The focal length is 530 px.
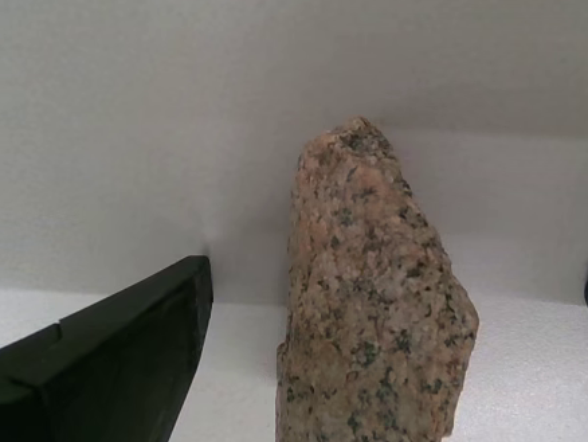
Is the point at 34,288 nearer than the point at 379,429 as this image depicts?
No

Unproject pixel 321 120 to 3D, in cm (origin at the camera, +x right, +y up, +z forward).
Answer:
(0.6, 2.0, 10.6)

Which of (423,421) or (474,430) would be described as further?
(474,430)

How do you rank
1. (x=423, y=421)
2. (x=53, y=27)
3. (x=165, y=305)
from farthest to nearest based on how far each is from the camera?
(x=53, y=27) > (x=165, y=305) > (x=423, y=421)

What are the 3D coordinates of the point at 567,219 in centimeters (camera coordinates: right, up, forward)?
(5.6, 0.0, 10.2)

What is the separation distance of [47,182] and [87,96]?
0.021 metres

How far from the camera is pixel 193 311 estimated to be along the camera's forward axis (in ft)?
0.326

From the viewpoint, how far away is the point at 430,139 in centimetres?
10.3

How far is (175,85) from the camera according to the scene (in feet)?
0.357

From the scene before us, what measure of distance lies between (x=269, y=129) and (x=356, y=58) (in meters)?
0.023

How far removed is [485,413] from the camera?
11.4 centimetres

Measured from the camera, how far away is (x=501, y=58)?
9.7 centimetres

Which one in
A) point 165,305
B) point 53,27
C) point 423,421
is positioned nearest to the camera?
point 423,421

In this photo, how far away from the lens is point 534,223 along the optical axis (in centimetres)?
10.3

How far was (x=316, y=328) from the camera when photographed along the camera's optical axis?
0.239ft

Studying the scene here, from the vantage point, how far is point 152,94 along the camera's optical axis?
0.361 ft

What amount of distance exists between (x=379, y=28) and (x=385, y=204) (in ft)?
0.158

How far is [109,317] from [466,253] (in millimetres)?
68

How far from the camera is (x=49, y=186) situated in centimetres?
11.8

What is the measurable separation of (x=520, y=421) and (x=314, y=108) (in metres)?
0.082

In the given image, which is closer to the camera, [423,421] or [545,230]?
[423,421]

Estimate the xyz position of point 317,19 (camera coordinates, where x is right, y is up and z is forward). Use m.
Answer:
(0.005, 0.040, 0.101)

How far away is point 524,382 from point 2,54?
0.130 metres
